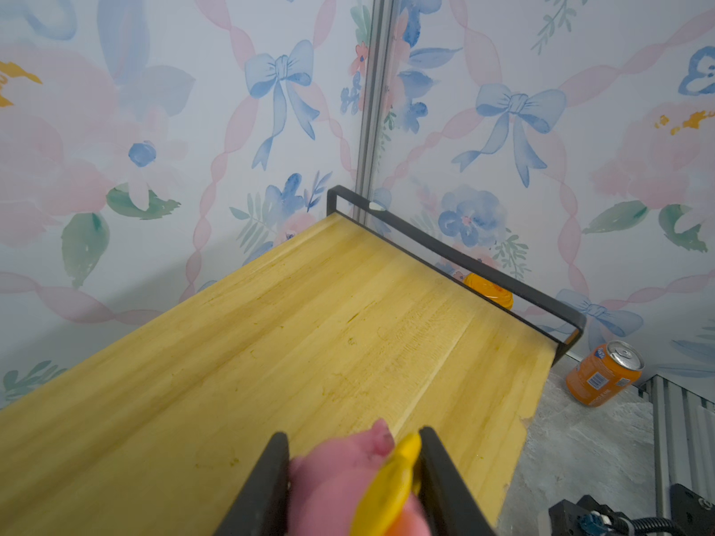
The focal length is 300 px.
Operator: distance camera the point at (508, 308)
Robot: about 23.9 cm
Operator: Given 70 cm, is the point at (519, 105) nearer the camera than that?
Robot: yes
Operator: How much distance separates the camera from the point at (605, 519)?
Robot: about 27.2 cm
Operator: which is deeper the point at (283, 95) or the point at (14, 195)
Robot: the point at (283, 95)
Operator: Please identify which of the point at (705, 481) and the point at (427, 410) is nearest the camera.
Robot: the point at (427, 410)
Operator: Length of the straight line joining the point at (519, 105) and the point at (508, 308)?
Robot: about 45.5 cm
